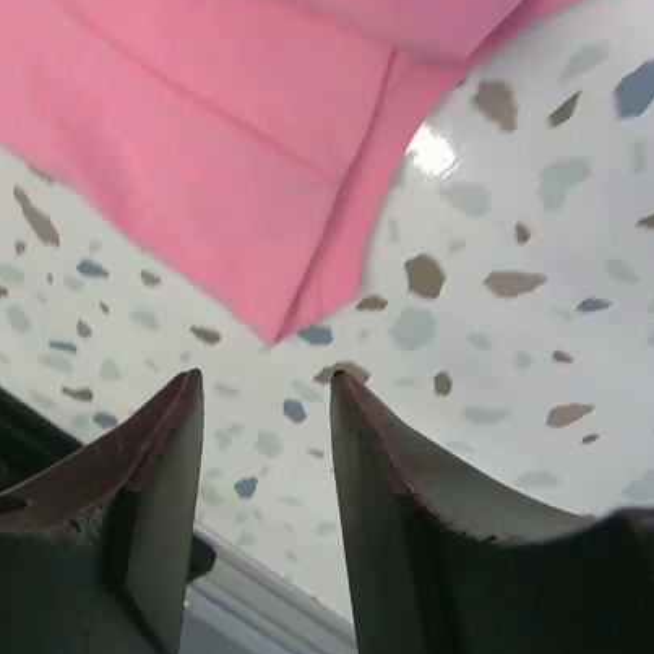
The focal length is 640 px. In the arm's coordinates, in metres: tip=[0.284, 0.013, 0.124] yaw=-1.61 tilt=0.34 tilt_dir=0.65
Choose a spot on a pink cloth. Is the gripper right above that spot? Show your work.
Pink cloth: pixel (228, 119)
Where the gripper would land: (336, 183)
Error right in the image ≈ -0.043 m
Error up in the image ≈ 0.021 m
Image right, in the arm's axes = (cos(yaw), sin(yaw)) = (cos(-1.61), sin(-1.61)) = (-0.039, -0.999)
Image up, in the arm's axes = (-sin(yaw), cos(yaw)) = (0.999, -0.039)
Move = error right × image right + error up × image up = -0.043 × (-0.039, -0.999) + 0.021 × (0.999, -0.039) = (0.023, 0.042) m
Target = tip + move = (0.284, 0.013) + (0.023, 0.042) = (0.307, 0.055) m
Distance to move = √(0.023² + 0.042²) = 0.048 m
Lined up (within 0.02 m)? 0.048 ≥ 0.02, so no
